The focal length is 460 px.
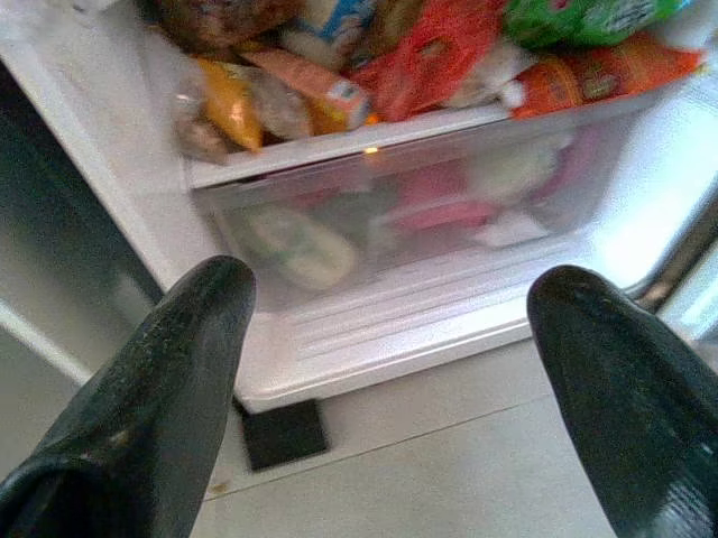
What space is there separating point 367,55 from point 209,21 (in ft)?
0.52

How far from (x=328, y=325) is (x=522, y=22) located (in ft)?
1.47

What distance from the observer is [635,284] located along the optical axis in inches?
25.74

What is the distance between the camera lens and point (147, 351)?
65mm

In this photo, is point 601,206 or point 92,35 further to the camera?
point 601,206

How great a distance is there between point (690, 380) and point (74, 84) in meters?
0.37

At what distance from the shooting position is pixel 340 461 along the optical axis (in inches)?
25.50

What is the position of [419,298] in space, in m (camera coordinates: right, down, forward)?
(0.081, 0.050, 0.682)

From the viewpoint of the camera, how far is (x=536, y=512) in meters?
0.59

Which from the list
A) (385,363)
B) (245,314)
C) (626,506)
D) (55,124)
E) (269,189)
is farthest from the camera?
(385,363)

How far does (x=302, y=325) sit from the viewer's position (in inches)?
26.66

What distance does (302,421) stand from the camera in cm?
64.8

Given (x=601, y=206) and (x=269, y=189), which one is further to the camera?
(x=601, y=206)

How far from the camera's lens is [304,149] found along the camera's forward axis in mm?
473

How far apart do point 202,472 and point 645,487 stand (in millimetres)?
67

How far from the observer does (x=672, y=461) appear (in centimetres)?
6.0

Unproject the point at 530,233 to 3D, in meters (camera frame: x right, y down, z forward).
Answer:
(0.249, -0.048, 0.686)

